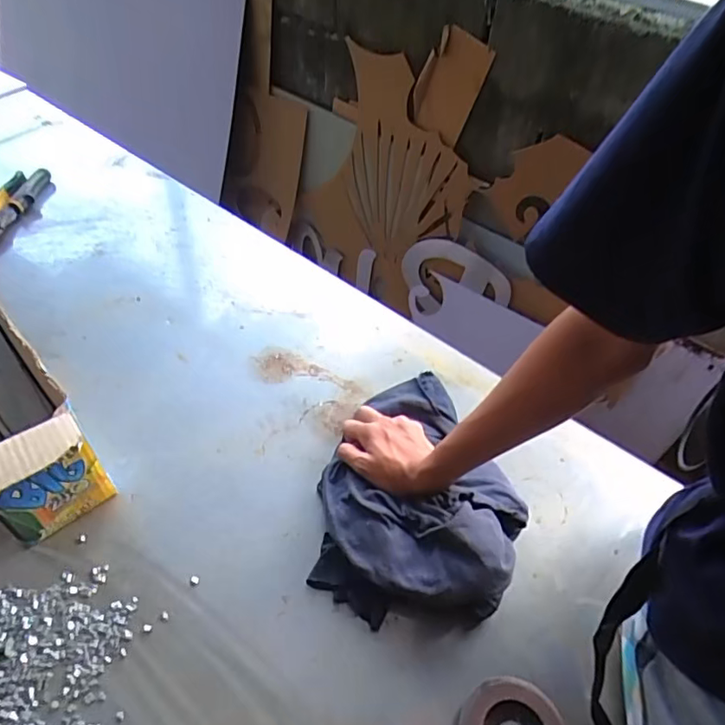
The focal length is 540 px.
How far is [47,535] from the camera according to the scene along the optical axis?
1.839 ft

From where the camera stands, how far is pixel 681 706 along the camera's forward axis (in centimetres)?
41.9

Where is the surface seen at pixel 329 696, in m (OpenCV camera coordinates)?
(-0.030, 0.299, 0.488)

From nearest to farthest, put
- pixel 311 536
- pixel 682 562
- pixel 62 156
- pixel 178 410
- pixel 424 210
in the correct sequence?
pixel 682 562
pixel 311 536
pixel 178 410
pixel 62 156
pixel 424 210

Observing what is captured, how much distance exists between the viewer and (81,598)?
1.737 ft

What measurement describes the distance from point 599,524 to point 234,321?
1.758ft

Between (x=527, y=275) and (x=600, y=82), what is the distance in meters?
0.470

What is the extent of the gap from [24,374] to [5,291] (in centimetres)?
25.7

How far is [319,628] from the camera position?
523mm

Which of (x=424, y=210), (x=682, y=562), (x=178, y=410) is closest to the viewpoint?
(x=682, y=562)

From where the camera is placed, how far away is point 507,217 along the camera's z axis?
4.305ft

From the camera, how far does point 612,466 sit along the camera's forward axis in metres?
0.659

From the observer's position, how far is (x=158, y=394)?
2.267ft

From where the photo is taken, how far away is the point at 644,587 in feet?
1.508

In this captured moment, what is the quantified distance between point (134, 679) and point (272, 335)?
0.425 metres

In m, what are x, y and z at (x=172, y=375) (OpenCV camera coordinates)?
(-0.248, 0.016, 0.710)

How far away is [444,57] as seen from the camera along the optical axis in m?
1.126

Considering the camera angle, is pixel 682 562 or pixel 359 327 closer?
pixel 682 562

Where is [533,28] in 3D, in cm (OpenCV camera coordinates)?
(32.0, -62.5, 101.9)

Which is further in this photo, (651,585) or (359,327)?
(359,327)

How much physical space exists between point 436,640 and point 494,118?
106.3cm

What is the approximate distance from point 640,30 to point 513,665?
1.024 metres
